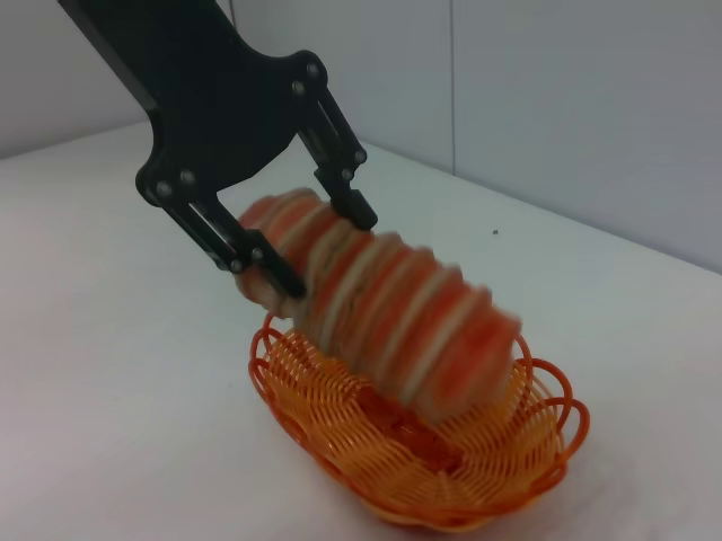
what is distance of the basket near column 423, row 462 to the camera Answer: about 33.5cm
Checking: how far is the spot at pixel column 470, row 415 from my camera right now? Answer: about 35.6cm
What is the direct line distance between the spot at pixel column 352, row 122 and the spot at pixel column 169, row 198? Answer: about 58.7cm
